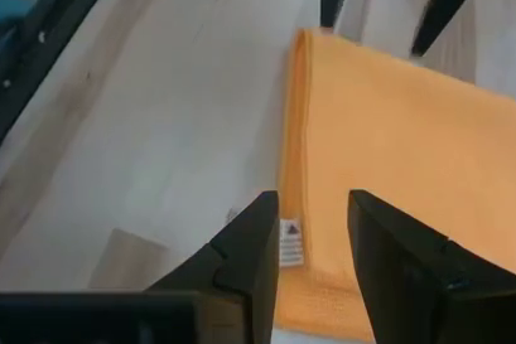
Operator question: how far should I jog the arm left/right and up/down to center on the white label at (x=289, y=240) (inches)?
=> Correction is 0.1 inches left and 2.3 inches down.
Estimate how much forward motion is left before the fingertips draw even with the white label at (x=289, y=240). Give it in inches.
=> The white label at (x=289, y=240): 2.6 inches.
